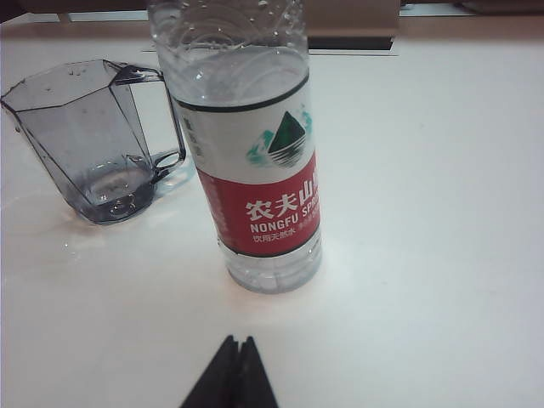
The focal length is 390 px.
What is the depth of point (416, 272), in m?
0.24
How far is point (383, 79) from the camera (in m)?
0.44
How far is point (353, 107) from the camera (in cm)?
40.2
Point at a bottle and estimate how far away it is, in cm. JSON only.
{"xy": [233, 55], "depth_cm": 14.4}
